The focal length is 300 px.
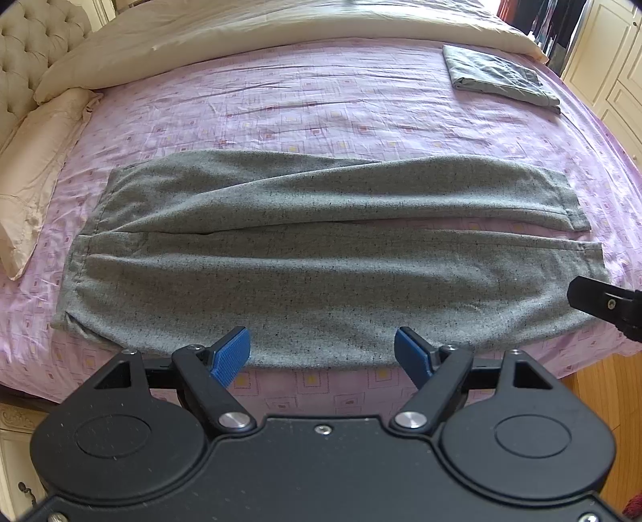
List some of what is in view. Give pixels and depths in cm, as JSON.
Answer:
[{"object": "cream duvet", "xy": [280, 28], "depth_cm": 64.2}, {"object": "pink patterned sheet", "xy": [321, 112], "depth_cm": 50.2}, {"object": "folded grey garment", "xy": [501, 76], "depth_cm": 53.9}]

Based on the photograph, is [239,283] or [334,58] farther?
[334,58]

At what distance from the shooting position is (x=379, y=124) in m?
0.483

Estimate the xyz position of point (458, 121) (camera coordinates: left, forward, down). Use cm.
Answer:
(-25.6, 48.7, -27.0)

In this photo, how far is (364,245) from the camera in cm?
37.2

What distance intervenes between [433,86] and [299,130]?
33.3cm

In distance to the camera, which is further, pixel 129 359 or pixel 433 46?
pixel 433 46

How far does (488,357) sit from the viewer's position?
30.4 centimetres

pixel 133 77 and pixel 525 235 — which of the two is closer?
pixel 525 235

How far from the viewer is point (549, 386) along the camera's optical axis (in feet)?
0.215

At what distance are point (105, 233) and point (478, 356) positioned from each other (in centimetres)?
54.6

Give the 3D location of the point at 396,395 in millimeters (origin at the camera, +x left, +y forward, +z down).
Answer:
(-80, 302, 146)

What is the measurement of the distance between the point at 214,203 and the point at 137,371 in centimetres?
31.9

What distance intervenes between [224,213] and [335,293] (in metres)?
0.171

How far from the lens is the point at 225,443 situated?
2.07 inches

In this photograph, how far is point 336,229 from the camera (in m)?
0.377

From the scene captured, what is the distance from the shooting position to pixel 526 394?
2.42 inches

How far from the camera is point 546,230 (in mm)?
372
